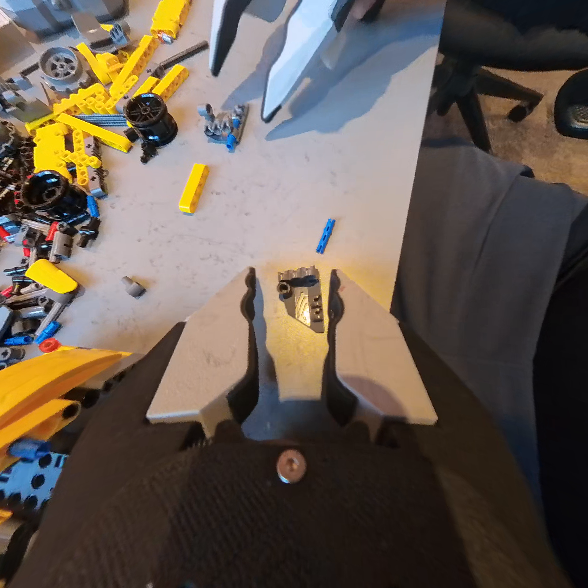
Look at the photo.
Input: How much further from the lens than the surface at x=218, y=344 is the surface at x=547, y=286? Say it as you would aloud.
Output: One hundred thirty-two millimetres.
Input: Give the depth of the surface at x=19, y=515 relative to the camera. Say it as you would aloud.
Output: One hundred five millimetres.
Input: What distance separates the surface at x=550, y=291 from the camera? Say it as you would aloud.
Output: Two hundred thirteen millimetres.
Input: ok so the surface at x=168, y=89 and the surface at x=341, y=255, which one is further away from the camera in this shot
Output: The surface at x=168, y=89.
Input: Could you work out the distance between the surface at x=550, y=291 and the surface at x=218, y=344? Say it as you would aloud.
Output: Two hundred eighty millimetres.
